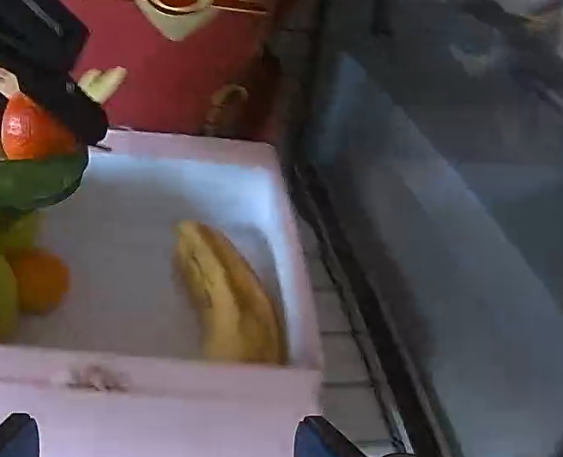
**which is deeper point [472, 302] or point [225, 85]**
point [225, 85]

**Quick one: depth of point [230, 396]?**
23.0 centimetres

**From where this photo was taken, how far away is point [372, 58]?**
36.0 centimetres

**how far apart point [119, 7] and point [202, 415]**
24.3 centimetres

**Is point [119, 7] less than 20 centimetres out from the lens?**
no

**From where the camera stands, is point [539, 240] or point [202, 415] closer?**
point [539, 240]

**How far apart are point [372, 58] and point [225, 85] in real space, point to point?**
9.1 centimetres

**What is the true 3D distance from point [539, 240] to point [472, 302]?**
4.7 centimetres

